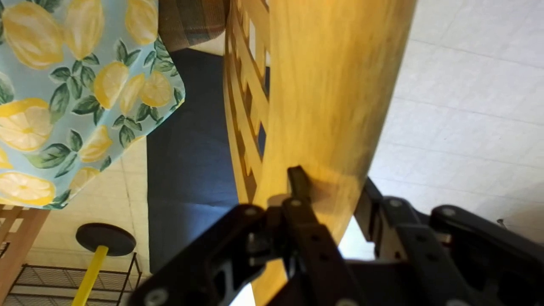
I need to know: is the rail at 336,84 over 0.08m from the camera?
yes
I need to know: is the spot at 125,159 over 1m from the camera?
yes
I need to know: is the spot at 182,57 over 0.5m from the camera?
yes
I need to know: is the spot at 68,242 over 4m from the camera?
no
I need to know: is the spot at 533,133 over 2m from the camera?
no
